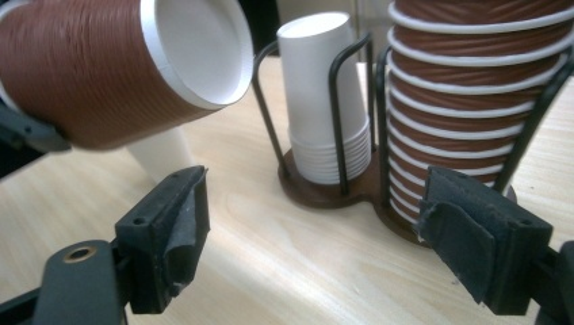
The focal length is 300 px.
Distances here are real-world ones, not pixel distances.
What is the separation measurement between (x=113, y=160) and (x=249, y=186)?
0.24 meters

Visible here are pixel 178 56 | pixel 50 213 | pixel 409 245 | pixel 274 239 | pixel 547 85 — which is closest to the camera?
pixel 178 56

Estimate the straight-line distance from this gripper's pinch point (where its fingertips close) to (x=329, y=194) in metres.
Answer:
0.16

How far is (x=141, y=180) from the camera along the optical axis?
37.0 cm

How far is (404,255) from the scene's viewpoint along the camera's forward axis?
8.65 inches

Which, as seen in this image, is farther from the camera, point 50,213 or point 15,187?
point 15,187

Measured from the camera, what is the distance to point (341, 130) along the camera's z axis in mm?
240

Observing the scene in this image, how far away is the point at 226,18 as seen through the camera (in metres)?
0.14

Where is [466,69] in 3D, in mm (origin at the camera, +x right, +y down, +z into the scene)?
(85, -44, 139)

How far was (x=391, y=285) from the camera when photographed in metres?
0.20

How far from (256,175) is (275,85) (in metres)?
0.23

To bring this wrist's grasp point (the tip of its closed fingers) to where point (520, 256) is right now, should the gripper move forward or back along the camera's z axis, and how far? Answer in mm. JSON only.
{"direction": "back", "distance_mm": 55}

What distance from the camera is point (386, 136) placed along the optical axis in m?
0.20

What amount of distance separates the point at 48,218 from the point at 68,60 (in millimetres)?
314

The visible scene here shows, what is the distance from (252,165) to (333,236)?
0.459 feet

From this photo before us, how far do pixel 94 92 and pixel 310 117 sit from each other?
0.15 meters

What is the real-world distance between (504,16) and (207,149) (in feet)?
1.11

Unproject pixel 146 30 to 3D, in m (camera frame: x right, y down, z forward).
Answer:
(-0.052, -0.050, 0.110)

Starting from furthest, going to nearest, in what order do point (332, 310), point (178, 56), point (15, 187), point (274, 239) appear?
point (15, 187), point (274, 239), point (332, 310), point (178, 56)

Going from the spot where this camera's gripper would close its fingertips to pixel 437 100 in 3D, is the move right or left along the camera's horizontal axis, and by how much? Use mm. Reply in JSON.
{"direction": "right", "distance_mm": 71}

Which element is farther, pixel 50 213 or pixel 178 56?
pixel 50 213

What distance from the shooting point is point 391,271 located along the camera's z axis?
212mm

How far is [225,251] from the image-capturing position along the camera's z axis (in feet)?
0.85

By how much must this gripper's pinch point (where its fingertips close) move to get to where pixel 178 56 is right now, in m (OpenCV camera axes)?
(-0.053, -0.050, 0.007)

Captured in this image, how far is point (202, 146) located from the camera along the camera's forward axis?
1.319ft

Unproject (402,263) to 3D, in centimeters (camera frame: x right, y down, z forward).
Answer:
(8.5, 7.4, 21.5)

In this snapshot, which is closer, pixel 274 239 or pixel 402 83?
pixel 402 83
